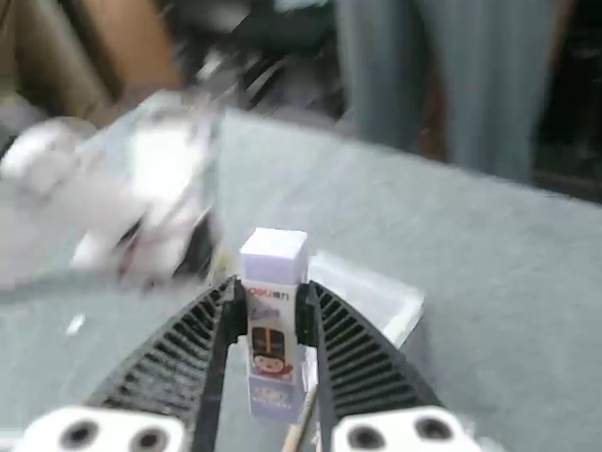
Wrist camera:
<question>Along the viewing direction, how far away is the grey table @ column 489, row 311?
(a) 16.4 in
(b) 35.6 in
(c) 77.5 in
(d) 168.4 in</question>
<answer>a</answer>
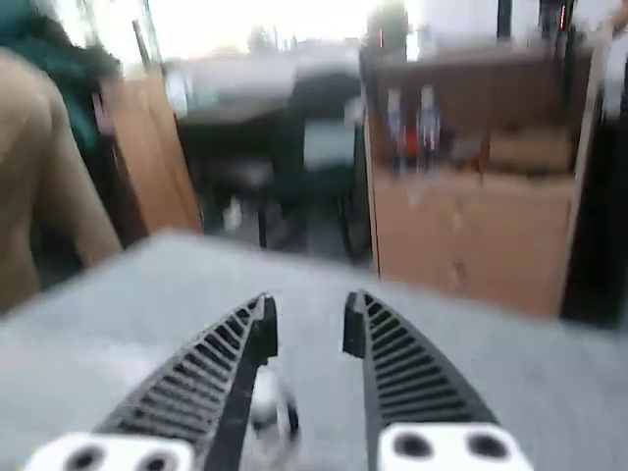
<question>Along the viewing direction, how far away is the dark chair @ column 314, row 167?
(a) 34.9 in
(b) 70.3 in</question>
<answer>b</answer>
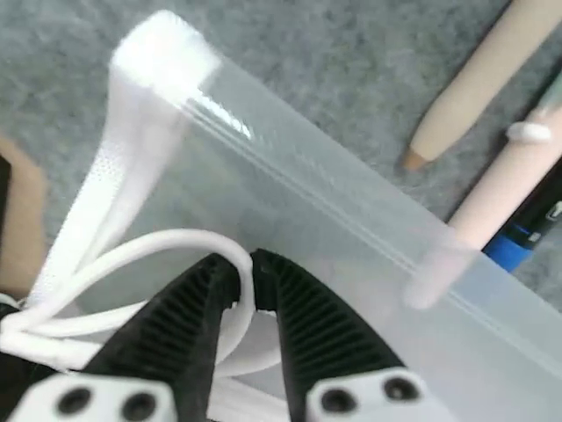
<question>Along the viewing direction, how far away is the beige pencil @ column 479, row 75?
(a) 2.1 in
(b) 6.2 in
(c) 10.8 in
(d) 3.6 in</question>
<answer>d</answer>
